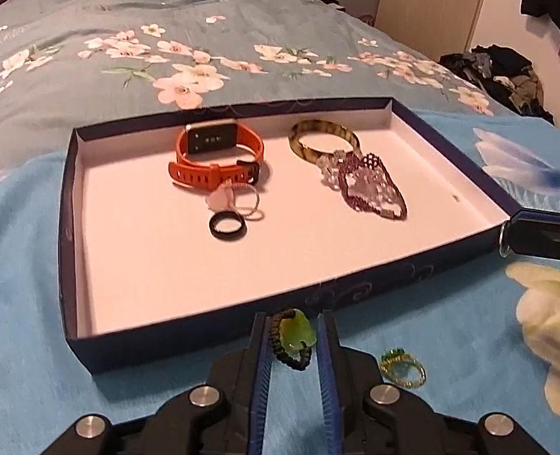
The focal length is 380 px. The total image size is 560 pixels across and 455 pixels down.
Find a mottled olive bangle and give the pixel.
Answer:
[324,137]

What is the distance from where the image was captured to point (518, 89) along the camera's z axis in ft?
4.423

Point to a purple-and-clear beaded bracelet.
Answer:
(370, 189)

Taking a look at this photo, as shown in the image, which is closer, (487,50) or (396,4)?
(487,50)

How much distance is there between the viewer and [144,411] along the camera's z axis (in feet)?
0.474

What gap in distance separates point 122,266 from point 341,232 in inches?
5.45

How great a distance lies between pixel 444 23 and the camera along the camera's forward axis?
1.821m

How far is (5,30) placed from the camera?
0.849 meters

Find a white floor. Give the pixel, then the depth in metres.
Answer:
[287, 246], 0.229 metres

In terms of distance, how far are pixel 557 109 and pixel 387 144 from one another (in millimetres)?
1595

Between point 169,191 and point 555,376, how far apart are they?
28.3cm

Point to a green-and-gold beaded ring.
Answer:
[404, 369]

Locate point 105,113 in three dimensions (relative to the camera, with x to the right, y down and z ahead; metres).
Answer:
(-0.226, -0.146, 0.433)

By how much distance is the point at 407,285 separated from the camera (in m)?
0.215

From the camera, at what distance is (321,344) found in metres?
0.106

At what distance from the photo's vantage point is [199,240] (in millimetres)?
224

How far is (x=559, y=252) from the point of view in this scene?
14.1 cm

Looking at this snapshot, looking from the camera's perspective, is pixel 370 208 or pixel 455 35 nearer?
pixel 370 208

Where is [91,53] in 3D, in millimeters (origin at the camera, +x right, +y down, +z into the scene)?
(-327, -297, 539)

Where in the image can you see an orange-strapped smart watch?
(221,161)

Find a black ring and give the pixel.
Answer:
(228, 225)

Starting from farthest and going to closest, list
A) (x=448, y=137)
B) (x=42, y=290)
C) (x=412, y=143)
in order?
1. (x=448, y=137)
2. (x=412, y=143)
3. (x=42, y=290)

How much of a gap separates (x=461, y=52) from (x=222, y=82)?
184.2cm
